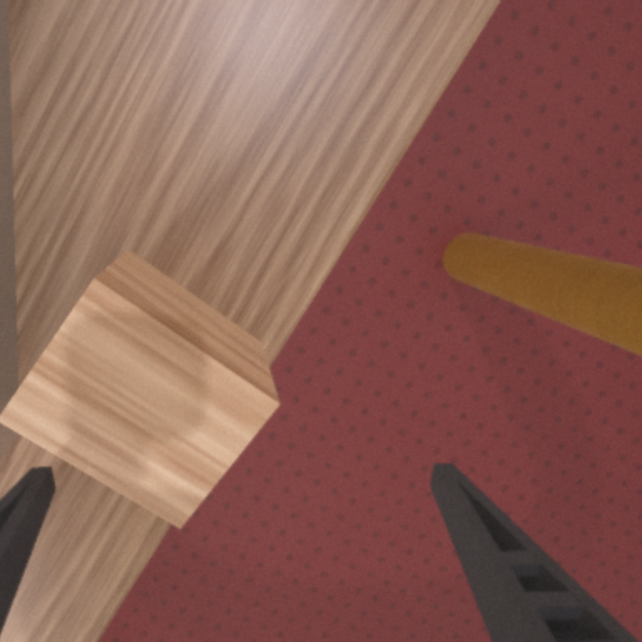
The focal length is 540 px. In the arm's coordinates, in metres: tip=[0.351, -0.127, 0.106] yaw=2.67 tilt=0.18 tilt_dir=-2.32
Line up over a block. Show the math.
Block: pixel (146, 390)
Where the gripper would land: (225, 304)
Offset right in the picture ~ -0.024 m
Offset up in the picture ~ -0.010 m
Picture right, in the arm's axes = (cos(yaw), sin(yaw)) = (cos(2.67), sin(2.67)) = (-0.891, 0.454)
Picture up, in the arm's axes = (-sin(yaw), cos(yaw)) = (-0.454, -0.891)
Move = offset right * picture right + offset up * picture up = -0.024 * (-0.891, 0.454) + (-0.010) * (-0.454, -0.891) = (0.026, -0.002) m
Goal = tip + move = (0.351, -0.127) + (0.026, -0.002) = (0.377, -0.129) m
Distance to move = sqrt(0.026**2 + (-0.002)**2) = 0.026 m
Lined up already (within 0.02 m)? 0.026 >= 0.02, so no
